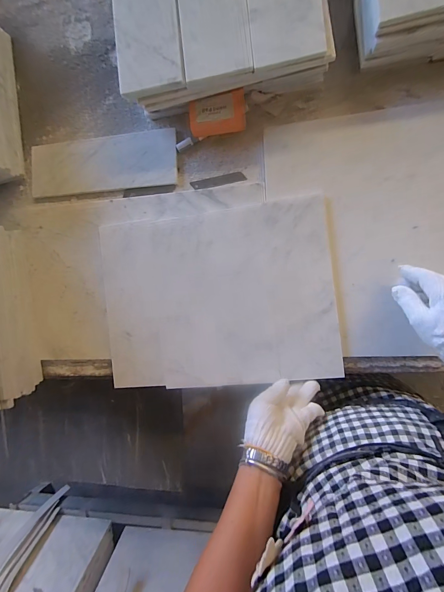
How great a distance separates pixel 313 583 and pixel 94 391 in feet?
2.08

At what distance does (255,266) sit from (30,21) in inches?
25.83

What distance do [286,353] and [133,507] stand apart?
1.30 metres

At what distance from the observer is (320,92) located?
488 mm

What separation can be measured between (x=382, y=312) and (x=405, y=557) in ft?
1.20

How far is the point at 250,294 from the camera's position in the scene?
1.691 ft

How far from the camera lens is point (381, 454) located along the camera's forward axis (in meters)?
0.37

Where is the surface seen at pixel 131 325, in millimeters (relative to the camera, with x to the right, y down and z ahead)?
(-167, 54, 549)

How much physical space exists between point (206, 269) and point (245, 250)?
0.08 metres

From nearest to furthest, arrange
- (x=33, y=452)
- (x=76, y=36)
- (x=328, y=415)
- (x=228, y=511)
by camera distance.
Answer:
(x=228, y=511), (x=328, y=415), (x=76, y=36), (x=33, y=452)

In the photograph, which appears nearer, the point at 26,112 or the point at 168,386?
the point at 168,386

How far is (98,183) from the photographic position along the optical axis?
1.865 feet

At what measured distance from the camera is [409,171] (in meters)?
0.48

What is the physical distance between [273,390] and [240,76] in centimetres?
47.1

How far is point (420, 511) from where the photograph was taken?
20.2cm

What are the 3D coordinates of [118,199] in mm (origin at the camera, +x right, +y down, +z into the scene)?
(-195, -181, 561)

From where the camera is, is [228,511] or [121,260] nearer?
[228,511]

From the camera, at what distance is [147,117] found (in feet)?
1.83

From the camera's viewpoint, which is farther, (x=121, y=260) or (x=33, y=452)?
(x=33, y=452)

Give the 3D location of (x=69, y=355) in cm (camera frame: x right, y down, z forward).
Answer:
(-29.3, 11.4, 57.5)

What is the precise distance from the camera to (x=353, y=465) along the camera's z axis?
341 mm

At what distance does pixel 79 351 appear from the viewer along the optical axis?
57.0 centimetres

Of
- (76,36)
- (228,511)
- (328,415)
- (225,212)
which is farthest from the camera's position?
(76,36)
